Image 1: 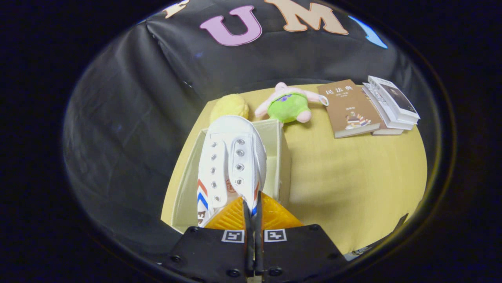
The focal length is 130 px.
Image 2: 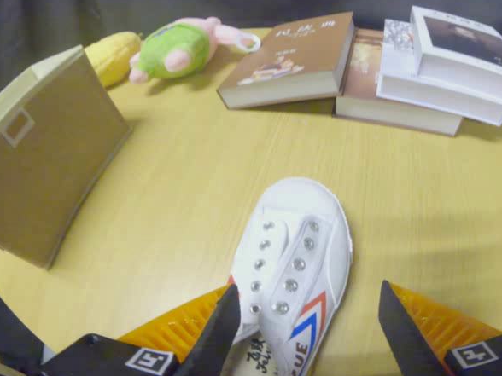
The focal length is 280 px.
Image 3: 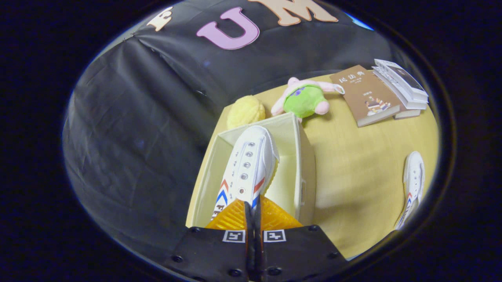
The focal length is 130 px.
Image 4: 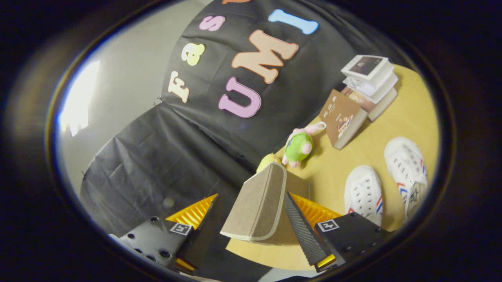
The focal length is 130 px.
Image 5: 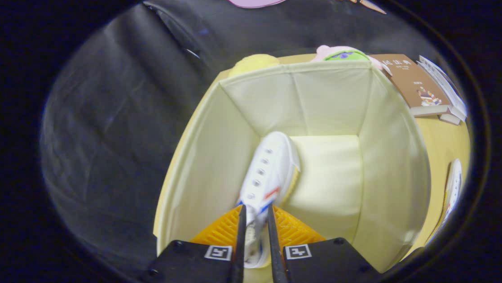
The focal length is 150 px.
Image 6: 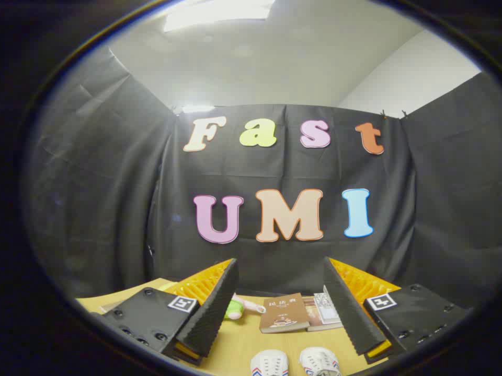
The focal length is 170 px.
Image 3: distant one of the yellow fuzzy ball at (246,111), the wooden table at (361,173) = yellow fuzzy ball
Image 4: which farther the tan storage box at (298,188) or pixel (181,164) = pixel (181,164)
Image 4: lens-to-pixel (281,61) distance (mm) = 606
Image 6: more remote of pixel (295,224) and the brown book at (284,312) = pixel (295,224)
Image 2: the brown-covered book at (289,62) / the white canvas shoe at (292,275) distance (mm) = 297
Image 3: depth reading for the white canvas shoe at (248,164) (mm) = 151
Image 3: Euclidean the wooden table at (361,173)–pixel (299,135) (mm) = 215
